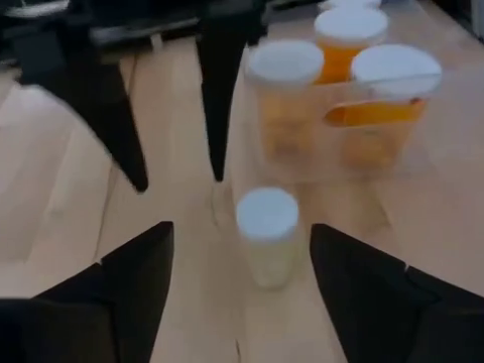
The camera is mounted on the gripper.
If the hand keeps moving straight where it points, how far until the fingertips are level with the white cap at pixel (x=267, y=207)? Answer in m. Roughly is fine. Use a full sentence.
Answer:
The along-axis distance from the fingertips to the white cap at pixel (x=267, y=207) works out to 0.03m.
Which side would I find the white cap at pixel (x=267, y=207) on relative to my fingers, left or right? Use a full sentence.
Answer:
Relative to my fingers, the white cap at pixel (x=267, y=207) is on my right.
